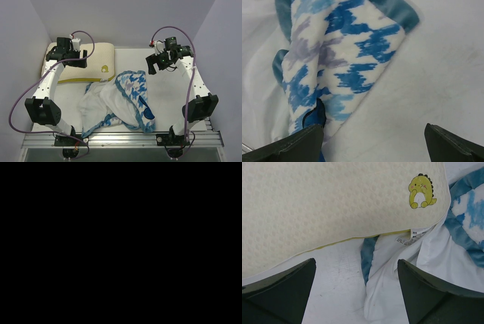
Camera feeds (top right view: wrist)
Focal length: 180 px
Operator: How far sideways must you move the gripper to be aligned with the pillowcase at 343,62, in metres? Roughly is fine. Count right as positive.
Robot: -0.06
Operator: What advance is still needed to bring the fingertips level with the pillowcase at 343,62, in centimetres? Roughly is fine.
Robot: 19
